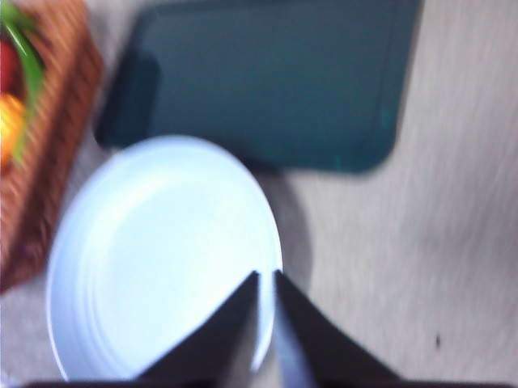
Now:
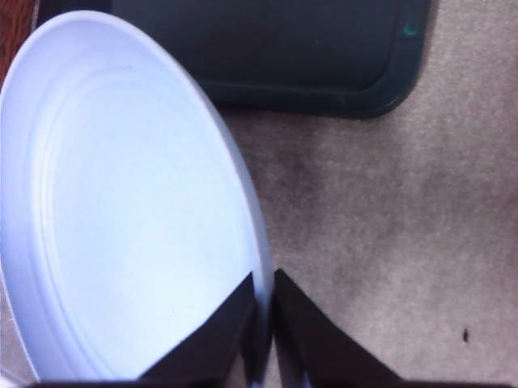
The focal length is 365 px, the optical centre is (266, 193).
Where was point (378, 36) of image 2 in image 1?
[364, 122]
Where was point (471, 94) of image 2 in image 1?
[431, 162]
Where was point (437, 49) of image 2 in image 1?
[406, 132]
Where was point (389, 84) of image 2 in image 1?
[373, 154]
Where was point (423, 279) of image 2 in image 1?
[403, 298]
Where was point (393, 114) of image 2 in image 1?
[377, 175]
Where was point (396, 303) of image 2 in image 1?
[383, 318]
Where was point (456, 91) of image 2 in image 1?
[420, 161]
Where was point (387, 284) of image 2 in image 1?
[376, 302]
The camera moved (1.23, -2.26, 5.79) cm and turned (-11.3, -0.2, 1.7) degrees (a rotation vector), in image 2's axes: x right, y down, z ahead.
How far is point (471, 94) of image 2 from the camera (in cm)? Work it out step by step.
In image 1: (431, 162)
Lens distortion: small
Corrected for the turn = (431, 162) rotated by (11.3, 0.2, -1.7) degrees = (437, 82)
Shift in x = 437 − 471 = -34 px
Pixels from centre = 437 − 266 = 171 px
Depth = (focal length × move right − pixels from centre × move ahead) / shift = (365 × 1.23 − 171 × 5.79) / (-34) = (448.95 − 990.09) / (-34) = -541.14 / (-34) = 15.9 cm
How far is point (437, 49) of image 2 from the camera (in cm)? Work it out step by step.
In image 1: (406, 132)
Lens distortion: small
Corrected for the turn = (406, 132) rotated by (11.3, 0.2, -1.7) degrees = (412, 50)
Shift in x = 412 − 437 = -25 px
Pixels from centre = 412 − 266 = 146 px
Depth = (focal length × move right − pixels from centre × move ahead) / shift = (365 × 1.23 − 146 × 5.79) / (-25) = (448.95 − 845.34) / (-25) = -396.39 / (-25) = 15.9 cm
